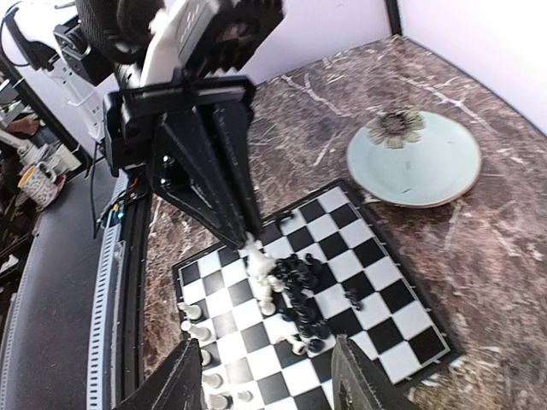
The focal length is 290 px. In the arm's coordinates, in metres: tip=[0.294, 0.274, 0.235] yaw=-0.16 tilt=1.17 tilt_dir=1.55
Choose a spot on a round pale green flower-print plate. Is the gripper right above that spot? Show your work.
Round pale green flower-print plate: at (430, 172)
Going straight down, the gripper lands at: (337, 388)
Offset right in the image ≈ 0.169 m
Offset up in the image ≈ 0.247 m
Image right, in the arm's axes = (cos(yaw), sin(yaw)) = (cos(-0.16), sin(-0.16)) = (0.987, -0.159)
Image up, in the arm's axes = (-sin(yaw), cos(yaw)) = (0.159, 0.987)
Move = offset right · image right + offset up · image up = 0.169 · (0.987, -0.159) + 0.247 · (0.159, 0.987) = (0.206, 0.217) m
Target = tip + move = (0.294, 0.274) + (0.206, 0.217) = (0.500, 0.491) m
Distance to move = √(0.206² + 0.217²) = 0.299 m
Lined up (within 0.02 m)? 0.299 ≥ 0.02, so no
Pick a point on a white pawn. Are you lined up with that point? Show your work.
White pawn: at (192, 312)
Going straight down, the gripper lands at: (337, 388)
Offset right in the image ≈ -0.166 m
Offset up in the image ≈ 0.099 m
Image right, in the arm's axes = (cos(yaw), sin(yaw)) = (cos(-0.16), sin(-0.16)) = (0.987, -0.159)
Image up, in the arm's axes = (-sin(yaw), cos(yaw)) = (0.159, 0.987)
Move = offset right · image right + offset up · image up = -0.166 · (0.987, -0.159) + 0.099 · (0.159, 0.987) = (-0.148, 0.124) m
Target = tip + move = (0.294, 0.274) + (-0.148, 0.124) = (0.146, 0.398) m
Distance to move = √((-0.148)² + 0.124²) = 0.193 m
Lined up (within 0.02 m)? 0.193 ≥ 0.02, so no
